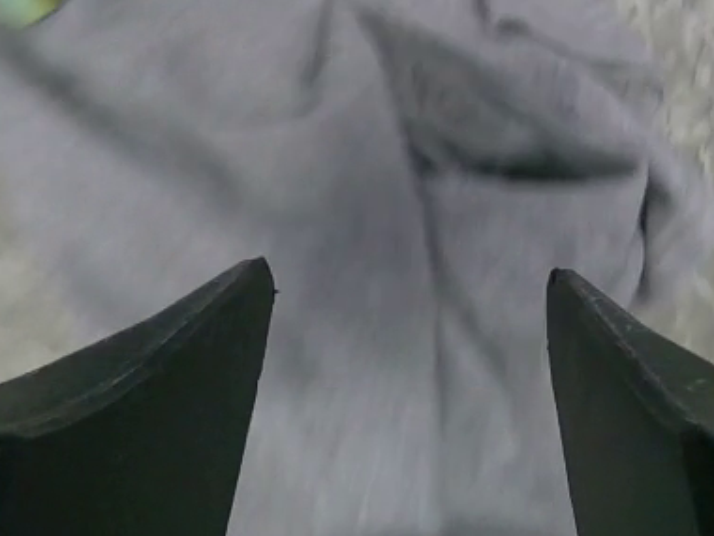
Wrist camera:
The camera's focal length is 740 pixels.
fingertip distance (the grey garment seen at (x=331, y=55)): 0.145 m
